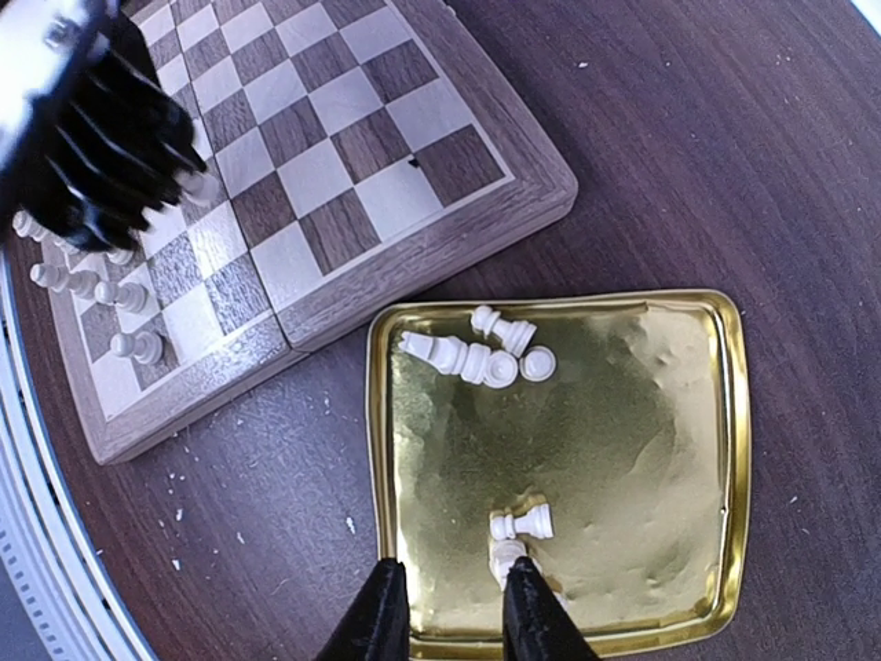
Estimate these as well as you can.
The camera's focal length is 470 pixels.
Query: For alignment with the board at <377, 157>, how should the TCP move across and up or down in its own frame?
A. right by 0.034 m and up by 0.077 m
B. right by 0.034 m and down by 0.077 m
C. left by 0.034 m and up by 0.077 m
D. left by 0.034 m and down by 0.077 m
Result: C
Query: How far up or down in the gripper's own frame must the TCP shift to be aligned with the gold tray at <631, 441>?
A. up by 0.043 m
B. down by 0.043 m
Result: B
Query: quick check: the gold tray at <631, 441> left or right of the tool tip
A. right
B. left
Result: A
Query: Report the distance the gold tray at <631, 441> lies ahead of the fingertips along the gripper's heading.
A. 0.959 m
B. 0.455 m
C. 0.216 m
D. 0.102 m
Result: D
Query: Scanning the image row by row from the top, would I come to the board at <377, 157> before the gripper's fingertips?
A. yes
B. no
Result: A
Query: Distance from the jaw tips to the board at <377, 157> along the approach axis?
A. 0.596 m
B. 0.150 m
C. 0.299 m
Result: B
